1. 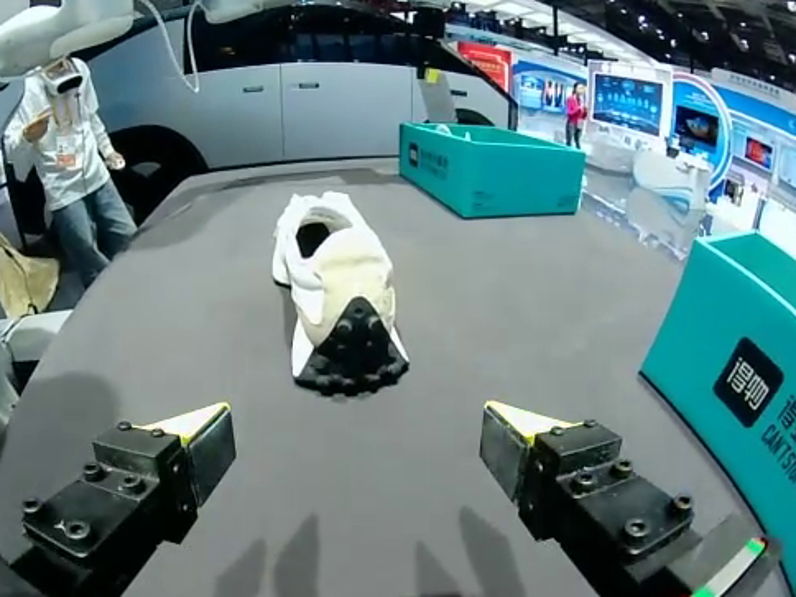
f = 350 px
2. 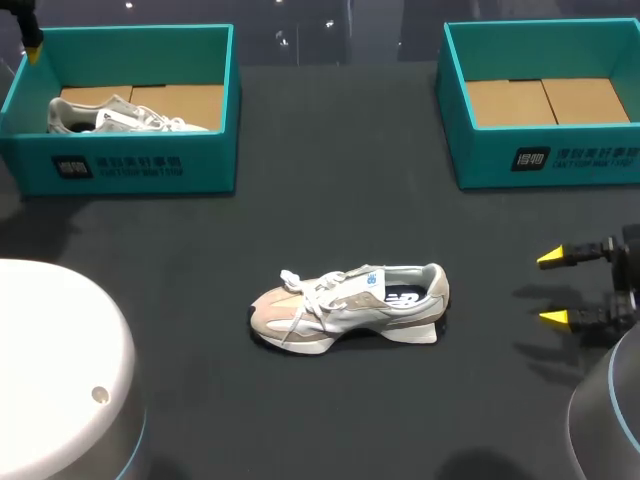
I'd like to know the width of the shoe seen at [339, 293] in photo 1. 0.076 m.
